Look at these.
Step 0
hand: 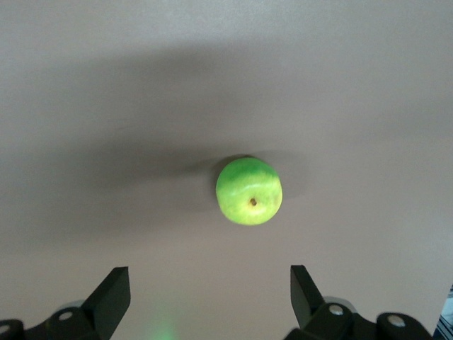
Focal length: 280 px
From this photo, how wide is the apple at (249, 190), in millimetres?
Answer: around 79 millimetres
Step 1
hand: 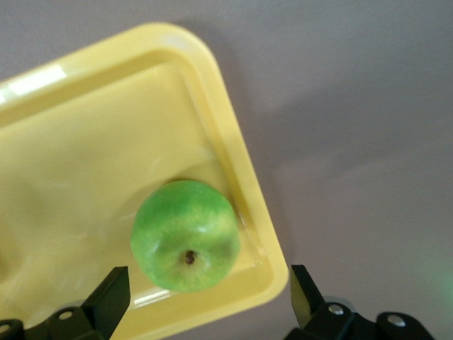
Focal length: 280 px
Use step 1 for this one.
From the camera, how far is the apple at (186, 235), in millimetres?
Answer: around 179 millimetres
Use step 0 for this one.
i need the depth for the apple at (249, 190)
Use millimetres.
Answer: around 314 millimetres
